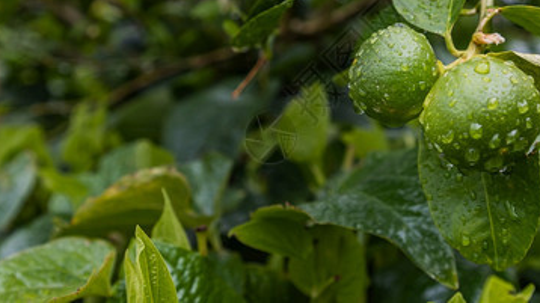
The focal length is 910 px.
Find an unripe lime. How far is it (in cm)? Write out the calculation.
Location: (481, 115)
Endpoints: (426, 137), (537, 92)
Apparent size = sqrt((537 - 426)^2 + (137 - 92)^2) = 120 px
True size ≈ 4.3 cm
Distance = focal length * true size / apparent size = 910 * 4.3 / 120 = 32.6 cm
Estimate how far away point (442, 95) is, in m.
0.326
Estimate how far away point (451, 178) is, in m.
0.356
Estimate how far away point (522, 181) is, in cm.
34.9
